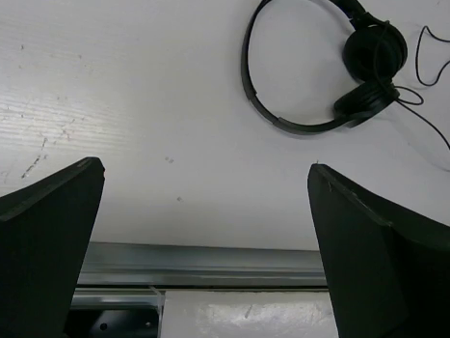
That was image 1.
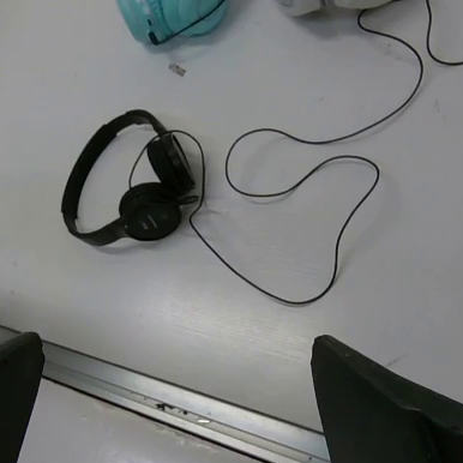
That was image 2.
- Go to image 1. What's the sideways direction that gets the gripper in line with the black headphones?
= right
